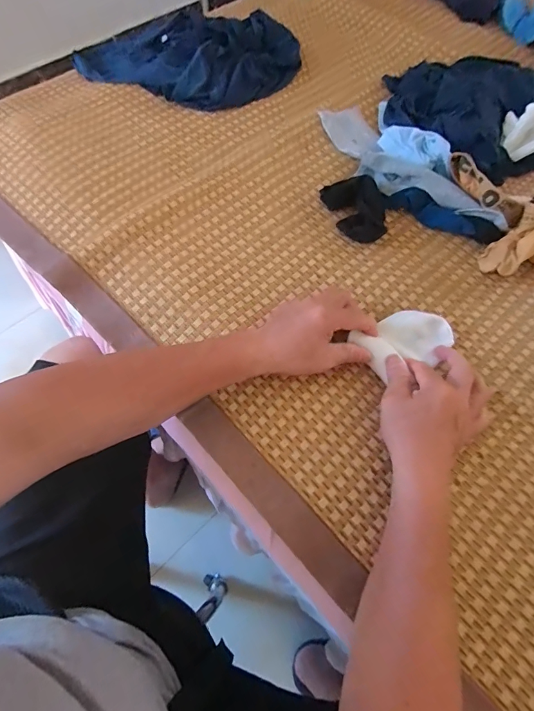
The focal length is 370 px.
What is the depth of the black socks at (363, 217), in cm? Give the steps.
Endpoints: (339, 181), (375, 242)
Physical span ≈ 10.2 cm
Apparent span = sqrt((375 - 339)^2 + (242 - 181)^2) = 71 px
Depth = focal length * physical span / apparent span = 370 * 10.2 / 71 = 53.2 cm
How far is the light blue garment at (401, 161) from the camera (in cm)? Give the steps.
Endpoints: (319, 111), (506, 232)
Physical span ≈ 34.2 cm
Apparent span = sqrt((506 - 319)^2 + (232 - 111)^2) = 223 px
Depth = focal length * physical span / apparent span = 370 * 34.2 / 223 = 56.7 cm
